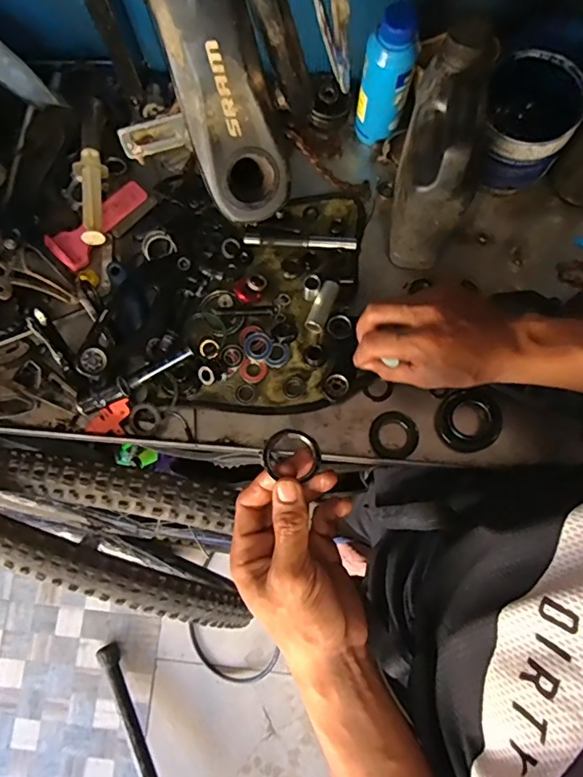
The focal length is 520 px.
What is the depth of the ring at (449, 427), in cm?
51.5
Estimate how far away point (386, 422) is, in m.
0.51
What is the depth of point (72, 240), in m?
0.56
